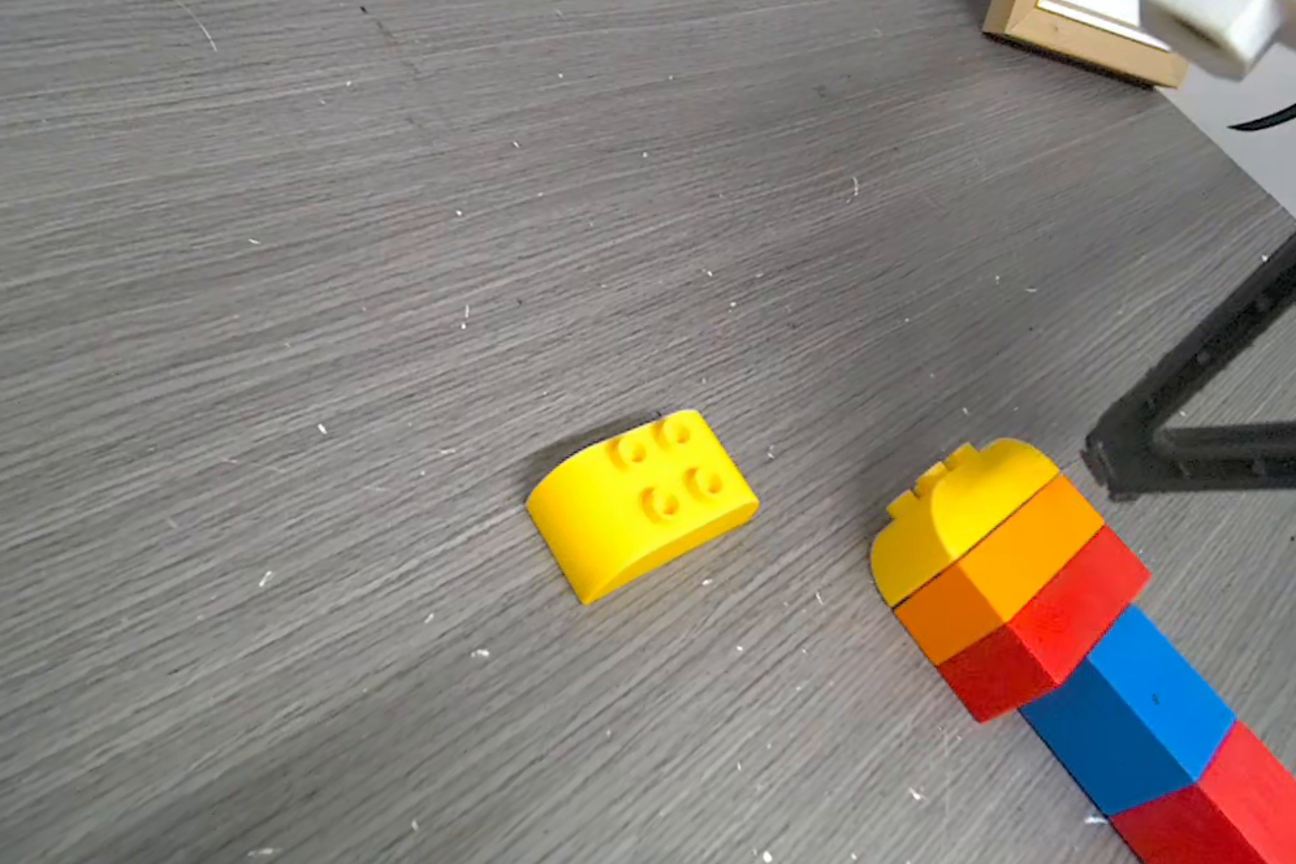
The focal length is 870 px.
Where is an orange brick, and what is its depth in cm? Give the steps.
Location: (968, 601)
Opposite edges: (917, 642), (1087, 503)
Size in pixels = sqrt((1087 - 917)^2 + (642 - 503)^2) = 220 px
Real size: about 6.4 cm
Distance = focal length * real size / size in pixels = 870 * 6.4 / 220 = 25.3 cm
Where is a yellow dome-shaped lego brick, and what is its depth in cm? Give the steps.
Location: (977, 487)
Opposite edges: (873, 572), (1025, 445)
Size in pixels = sqrt((1025 - 873)^2 + (572 - 445)^2) = 198 px
Real size: about 5.8 cm
Distance = focal length * real size / size in pixels = 870 * 5.8 / 198 = 25.5 cm
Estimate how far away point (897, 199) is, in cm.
39.7
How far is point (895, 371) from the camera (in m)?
0.329
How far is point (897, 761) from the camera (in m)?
0.239
